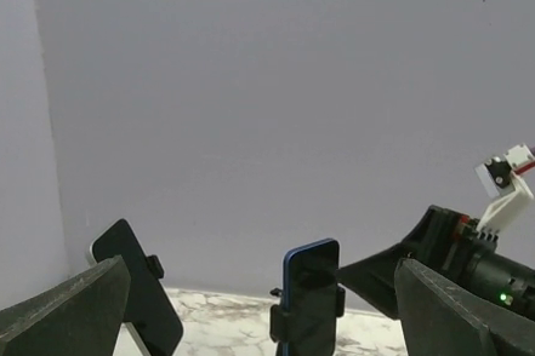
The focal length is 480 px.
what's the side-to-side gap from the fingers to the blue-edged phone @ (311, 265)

37 millimetres right

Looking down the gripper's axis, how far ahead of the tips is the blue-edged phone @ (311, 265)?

184 millimetres

